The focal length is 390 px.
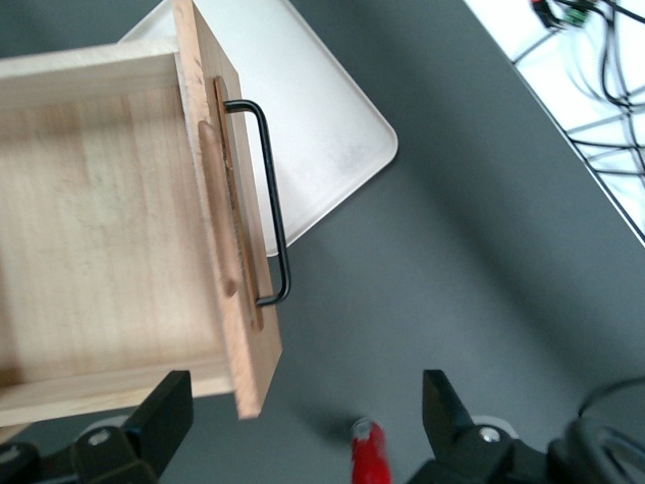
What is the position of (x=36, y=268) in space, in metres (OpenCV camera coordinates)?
(-0.278, 0.026, 0.382)

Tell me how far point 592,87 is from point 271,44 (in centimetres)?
45.7

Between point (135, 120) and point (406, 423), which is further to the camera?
point (406, 423)

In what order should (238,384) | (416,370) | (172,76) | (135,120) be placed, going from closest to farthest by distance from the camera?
(238,384)
(172,76)
(135,120)
(416,370)

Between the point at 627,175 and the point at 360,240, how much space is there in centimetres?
39.2

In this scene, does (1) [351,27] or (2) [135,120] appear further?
(1) [351,27]

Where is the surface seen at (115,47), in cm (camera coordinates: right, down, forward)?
(-15.9, -15.0, 30.1)

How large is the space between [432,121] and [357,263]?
0.756 feet

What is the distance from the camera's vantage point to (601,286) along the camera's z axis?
0.566 meters

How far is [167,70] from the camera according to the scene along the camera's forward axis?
0.329 m

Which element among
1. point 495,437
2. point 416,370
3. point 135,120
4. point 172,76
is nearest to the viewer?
point 495,437

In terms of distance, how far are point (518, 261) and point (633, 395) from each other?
27.1cm

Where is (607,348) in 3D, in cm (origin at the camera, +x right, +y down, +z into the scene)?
(42.5, 16.0, 57.3)

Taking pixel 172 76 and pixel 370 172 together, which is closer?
pixel 172 76

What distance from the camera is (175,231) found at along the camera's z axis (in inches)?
14.79

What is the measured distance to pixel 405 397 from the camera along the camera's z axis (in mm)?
594

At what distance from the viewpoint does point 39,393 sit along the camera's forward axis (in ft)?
1.149

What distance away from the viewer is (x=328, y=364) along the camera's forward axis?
596mm

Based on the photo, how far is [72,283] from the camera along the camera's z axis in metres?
0.382

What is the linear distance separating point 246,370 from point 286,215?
320 mm

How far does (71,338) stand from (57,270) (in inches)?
2.69

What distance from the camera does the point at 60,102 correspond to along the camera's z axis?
1.210ft

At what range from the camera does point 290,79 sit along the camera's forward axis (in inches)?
22.15
